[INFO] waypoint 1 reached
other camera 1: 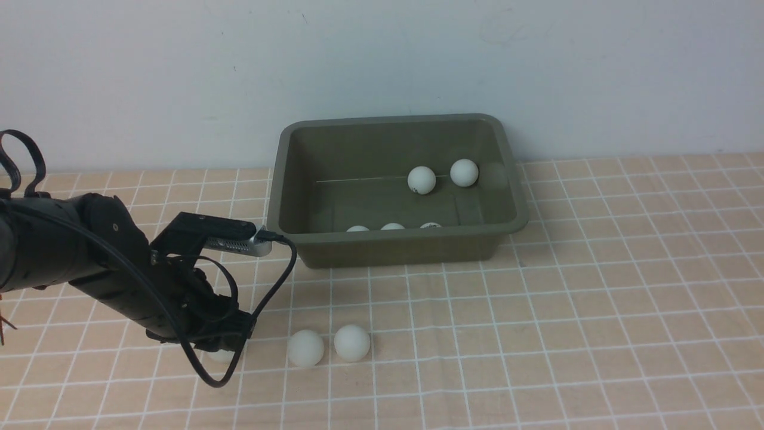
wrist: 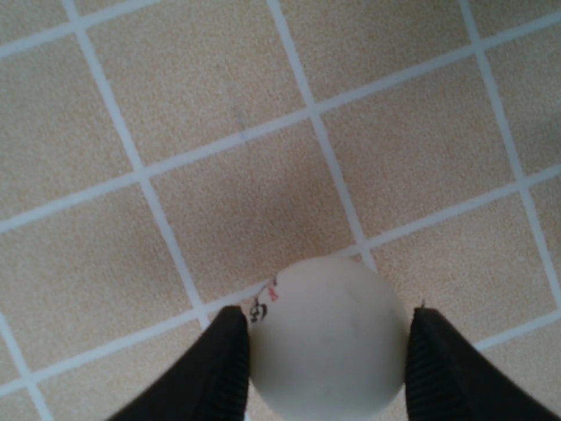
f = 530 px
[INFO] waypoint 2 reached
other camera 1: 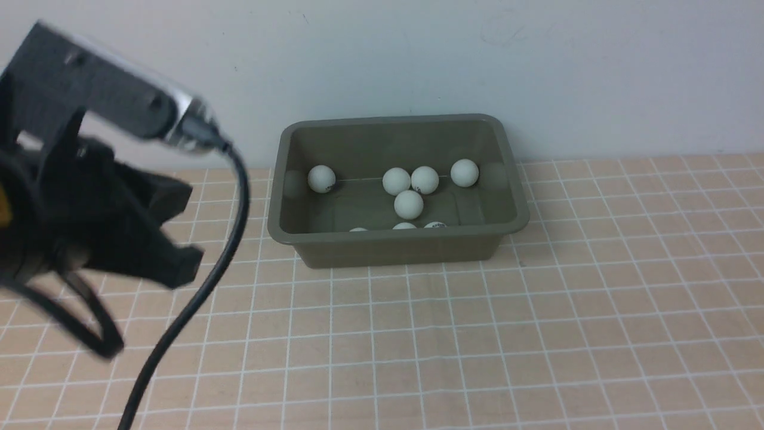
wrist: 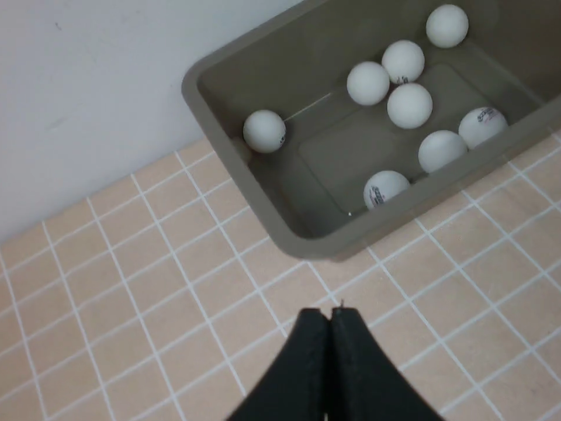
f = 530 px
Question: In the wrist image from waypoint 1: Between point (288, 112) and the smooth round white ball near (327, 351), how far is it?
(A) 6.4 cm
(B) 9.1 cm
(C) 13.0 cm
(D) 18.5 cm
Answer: A

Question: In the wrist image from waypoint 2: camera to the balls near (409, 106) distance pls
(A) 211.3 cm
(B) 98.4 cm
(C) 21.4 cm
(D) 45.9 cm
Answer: D

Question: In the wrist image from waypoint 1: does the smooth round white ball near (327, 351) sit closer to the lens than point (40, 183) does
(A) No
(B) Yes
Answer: B

